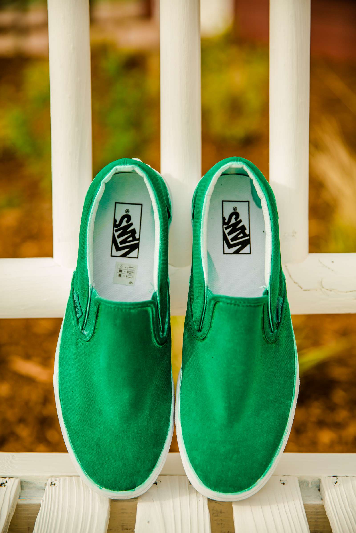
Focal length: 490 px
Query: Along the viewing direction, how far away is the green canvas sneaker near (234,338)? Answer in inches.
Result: About 15.1 inches
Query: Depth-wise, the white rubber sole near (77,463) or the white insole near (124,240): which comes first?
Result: The white rubber sole
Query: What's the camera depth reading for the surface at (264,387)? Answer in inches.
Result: About 15.6 inches
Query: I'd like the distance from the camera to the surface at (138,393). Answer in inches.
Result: About 15.3 inches
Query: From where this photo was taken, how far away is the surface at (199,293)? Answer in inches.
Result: About 16.4 inches
